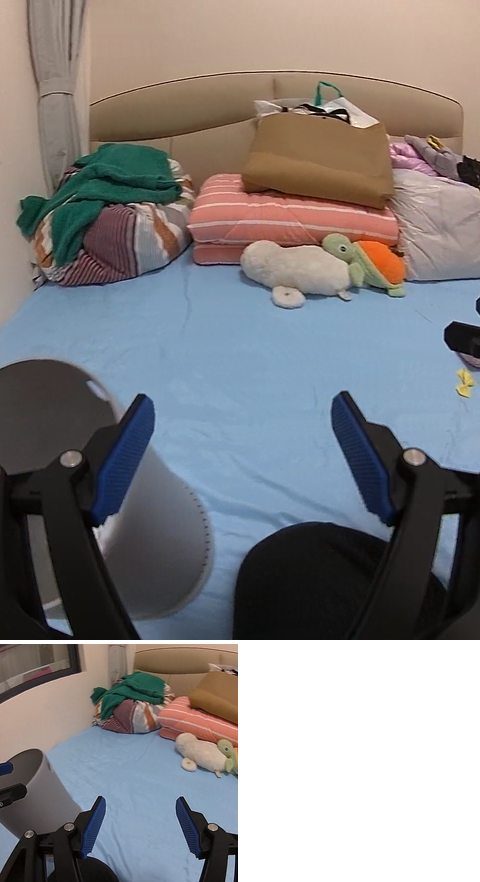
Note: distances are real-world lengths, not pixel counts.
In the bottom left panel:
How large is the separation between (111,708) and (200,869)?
39.31 inches

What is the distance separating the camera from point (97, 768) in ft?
2.369

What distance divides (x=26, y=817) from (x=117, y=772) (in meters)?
0.471

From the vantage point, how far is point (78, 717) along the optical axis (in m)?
1.121

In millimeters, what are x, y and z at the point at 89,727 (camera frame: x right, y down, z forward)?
(-270, -312, 1222)

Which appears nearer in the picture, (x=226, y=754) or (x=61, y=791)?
(x=61, y=791)

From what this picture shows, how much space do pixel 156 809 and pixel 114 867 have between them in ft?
0.804

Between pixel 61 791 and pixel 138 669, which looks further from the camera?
pixel 138 669

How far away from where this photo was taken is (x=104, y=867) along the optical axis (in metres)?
0.267

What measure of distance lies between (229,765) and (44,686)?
122.3cm

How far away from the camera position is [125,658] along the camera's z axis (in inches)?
40.98

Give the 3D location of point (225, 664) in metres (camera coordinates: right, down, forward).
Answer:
(0.736, -0.732, 0.639)

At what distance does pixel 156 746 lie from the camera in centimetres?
78.8

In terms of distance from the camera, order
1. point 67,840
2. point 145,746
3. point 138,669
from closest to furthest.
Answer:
point 67,840 < point 145,746 < point 138,669

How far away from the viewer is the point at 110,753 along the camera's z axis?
2.664 ft

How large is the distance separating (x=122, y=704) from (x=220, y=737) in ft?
2.098

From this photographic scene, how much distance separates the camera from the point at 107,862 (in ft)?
1.141

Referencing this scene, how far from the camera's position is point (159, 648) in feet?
3.198

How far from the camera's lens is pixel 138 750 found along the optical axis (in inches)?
31.14

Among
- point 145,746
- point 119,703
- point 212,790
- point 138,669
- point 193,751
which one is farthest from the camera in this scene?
point 138,669

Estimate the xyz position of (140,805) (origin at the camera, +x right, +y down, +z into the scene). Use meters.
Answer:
(0.074, 0.152, 0.499)

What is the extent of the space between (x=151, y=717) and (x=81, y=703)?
1.952 ft
